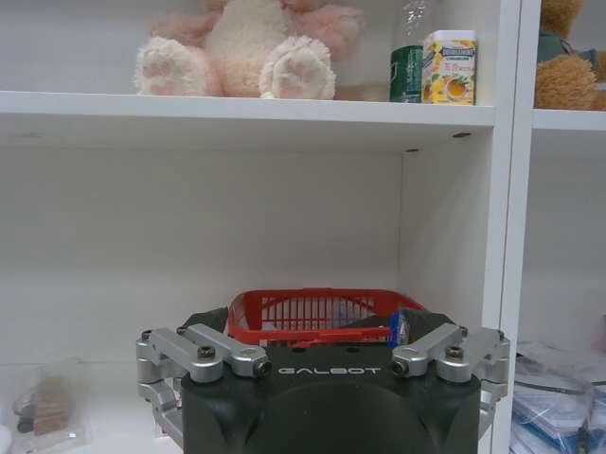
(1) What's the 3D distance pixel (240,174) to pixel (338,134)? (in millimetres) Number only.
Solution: 208
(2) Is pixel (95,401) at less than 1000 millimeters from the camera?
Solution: Yes
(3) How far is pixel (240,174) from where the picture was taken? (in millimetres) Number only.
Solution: 556
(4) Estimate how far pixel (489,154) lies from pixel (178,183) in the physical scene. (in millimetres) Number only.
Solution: 412
